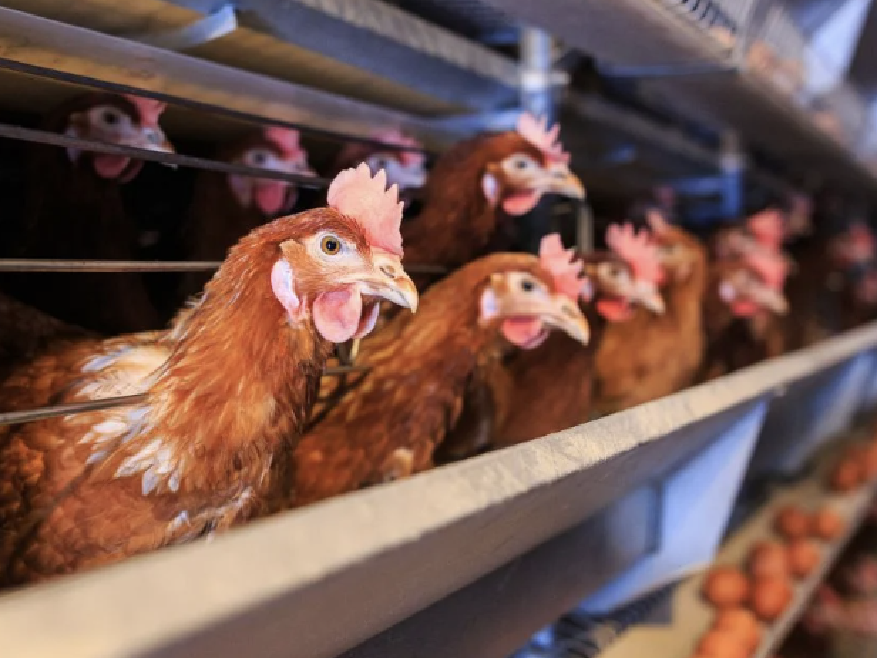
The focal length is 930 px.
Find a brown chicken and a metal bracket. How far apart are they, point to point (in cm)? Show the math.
Brown chicken: pixel (190, 393), depth ≈ 42.1 cm
Metal bracket: pixel (191, 32), depth ≈ 58.3 cm
Offset across the image ≈ 21.1 cm
Depth offset = 58.3 - 42.1 = 16.2 cm
Straight-line distance = sqrt(offset across the image^2 + depth offset^2) = sqrt(21.1^2 + 16.2^2) = 26.6 cm
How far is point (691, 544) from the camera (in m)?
0.808
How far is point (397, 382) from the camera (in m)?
0.571
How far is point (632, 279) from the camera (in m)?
0.809
